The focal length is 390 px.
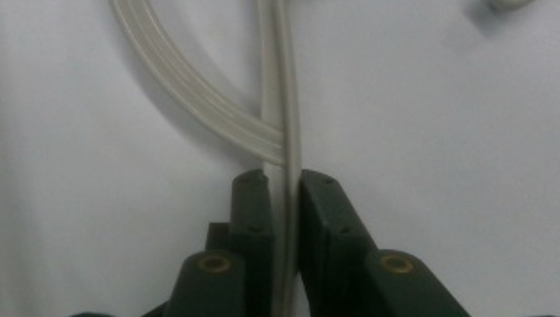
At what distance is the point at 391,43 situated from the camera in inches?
4.79

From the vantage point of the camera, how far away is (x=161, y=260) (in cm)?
10.5

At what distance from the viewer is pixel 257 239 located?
2.67 inches

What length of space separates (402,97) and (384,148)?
17mm

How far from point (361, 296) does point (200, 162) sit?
0.061 metres

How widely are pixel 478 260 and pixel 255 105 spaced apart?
7.9 centimetres

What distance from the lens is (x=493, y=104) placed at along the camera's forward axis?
0.403ft

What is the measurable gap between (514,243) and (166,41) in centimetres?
11.2

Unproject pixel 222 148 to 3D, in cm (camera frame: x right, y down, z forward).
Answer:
(-1.5, -0.2, 10.0)

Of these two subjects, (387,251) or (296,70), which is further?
(296,70)

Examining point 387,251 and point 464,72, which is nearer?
point 387,251

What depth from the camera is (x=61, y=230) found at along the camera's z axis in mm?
103

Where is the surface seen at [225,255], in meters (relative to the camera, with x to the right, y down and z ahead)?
(-0.009, 0.017, 0.066)

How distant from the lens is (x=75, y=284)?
10.2cm

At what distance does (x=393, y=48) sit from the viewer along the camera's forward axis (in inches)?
4.78

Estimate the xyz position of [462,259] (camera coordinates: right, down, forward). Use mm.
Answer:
(52, 29, 116)

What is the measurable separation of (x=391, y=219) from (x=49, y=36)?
11.4 centimetres

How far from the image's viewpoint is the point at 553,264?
0.388 feet

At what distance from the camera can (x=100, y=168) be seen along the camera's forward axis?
10.7 cm
